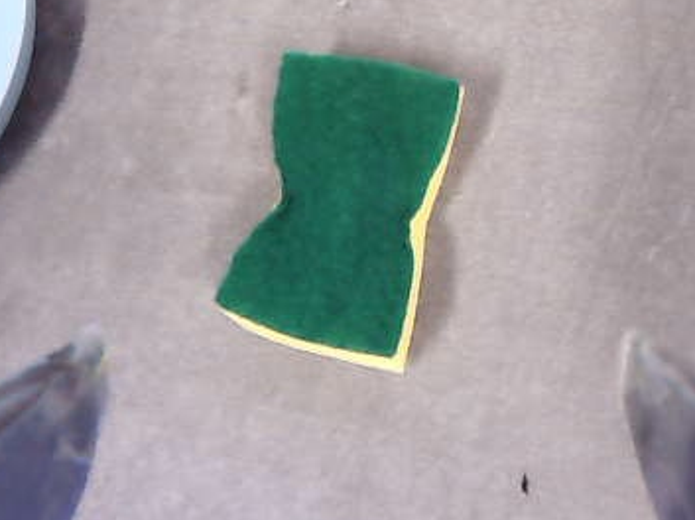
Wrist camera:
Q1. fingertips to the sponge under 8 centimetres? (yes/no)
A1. No

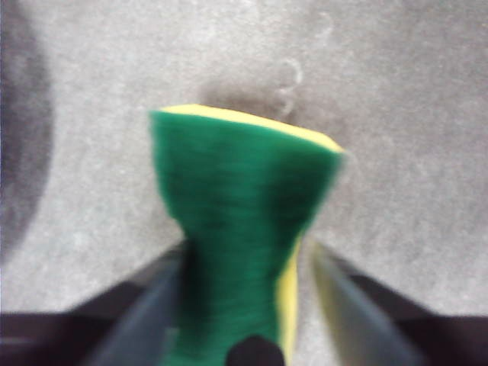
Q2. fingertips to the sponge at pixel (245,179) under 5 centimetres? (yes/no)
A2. Yes

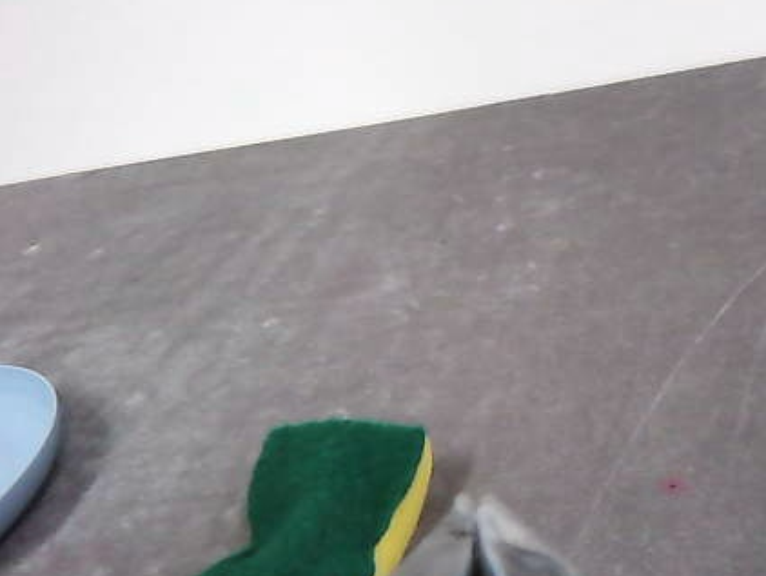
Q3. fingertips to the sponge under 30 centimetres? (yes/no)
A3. Yes

